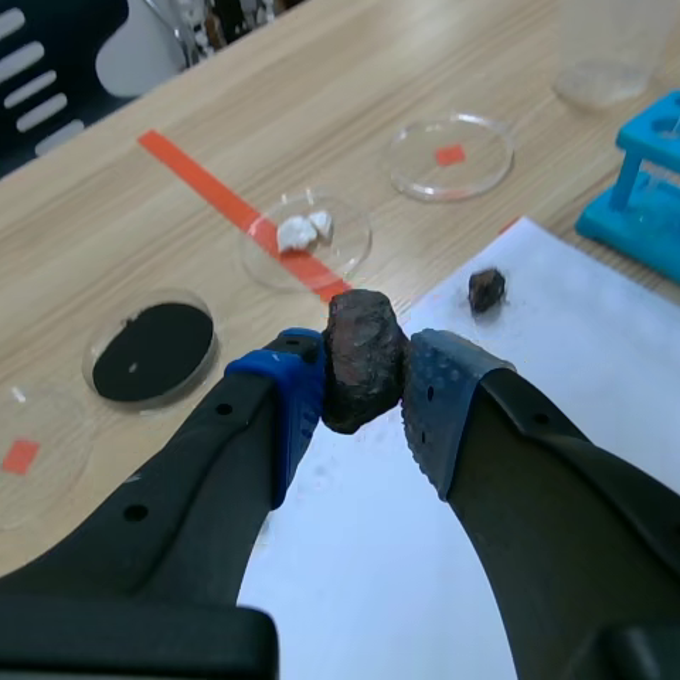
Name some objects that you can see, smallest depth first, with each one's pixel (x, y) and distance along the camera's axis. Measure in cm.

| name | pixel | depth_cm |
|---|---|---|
| orange tape strip | [21, 454] | 33.1 |
| black powder | [156, 350] | 35.4 |
| clear petri dish | [157, 347] | 35.4 |
| orange tape strip | [308, 269] | 37.1 |
| clear petri dish | [335, 259] | 37.2 |
| white chunk | [296, 233] | 37.7 |
| white chunk | [322, 221] | 38.0 |
| clear plastic cup | [611, 50] | 38.1 |
| clear petri dish | [458, 156] | 40.6 |
| orange tape strip | [454, 155] | 40.8 |

